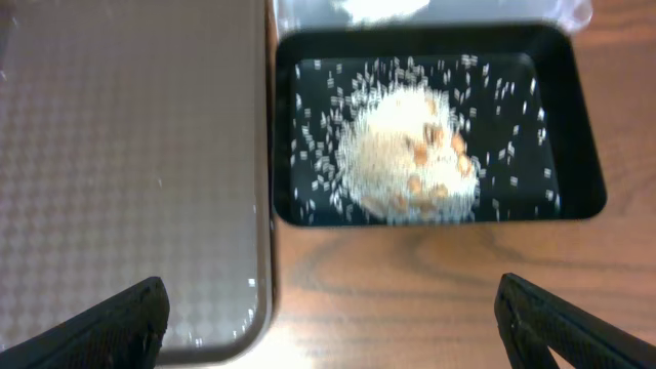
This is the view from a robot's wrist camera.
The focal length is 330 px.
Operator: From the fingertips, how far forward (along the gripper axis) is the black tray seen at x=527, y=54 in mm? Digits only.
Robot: 287
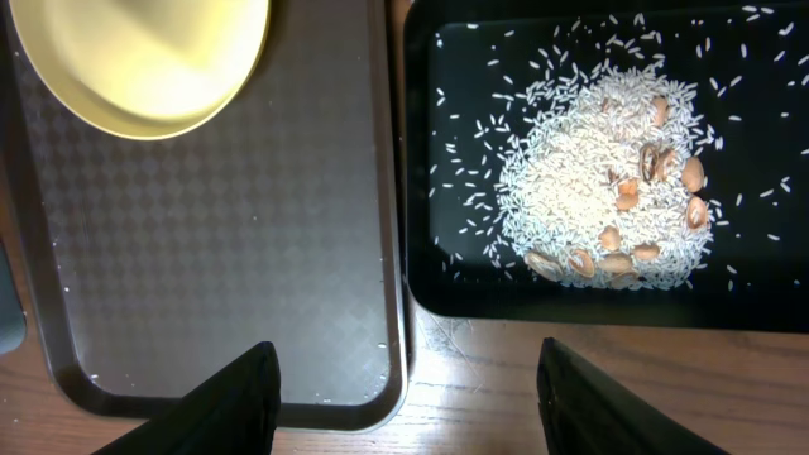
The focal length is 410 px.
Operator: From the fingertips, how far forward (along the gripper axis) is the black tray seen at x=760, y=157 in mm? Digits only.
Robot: 163
